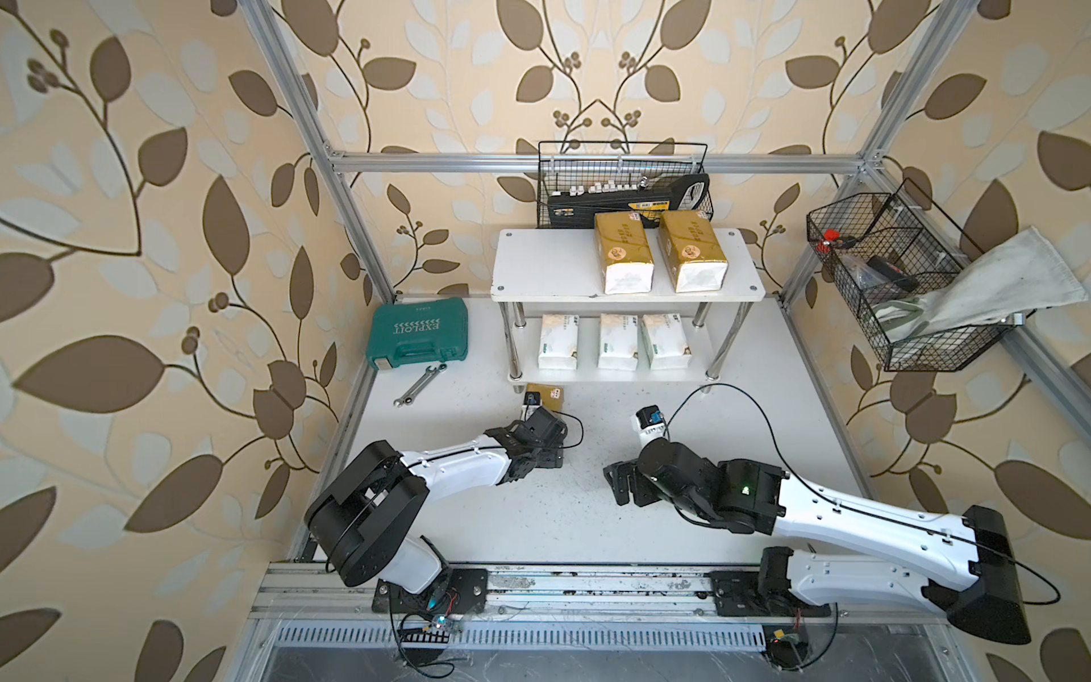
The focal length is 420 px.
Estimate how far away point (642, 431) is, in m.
0.670
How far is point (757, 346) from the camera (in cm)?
111.7
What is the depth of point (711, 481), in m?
0.549
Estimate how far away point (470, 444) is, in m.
0.605
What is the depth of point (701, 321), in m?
1.071
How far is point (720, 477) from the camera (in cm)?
54.6
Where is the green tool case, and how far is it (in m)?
(434, 331), 1.088 m
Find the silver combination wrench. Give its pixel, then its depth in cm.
(406, 399), 101.1 cm
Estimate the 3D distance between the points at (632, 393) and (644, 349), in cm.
11.1
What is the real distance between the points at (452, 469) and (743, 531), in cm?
36.5
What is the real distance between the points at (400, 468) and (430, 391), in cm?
56.4
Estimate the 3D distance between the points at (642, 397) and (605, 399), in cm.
9.4
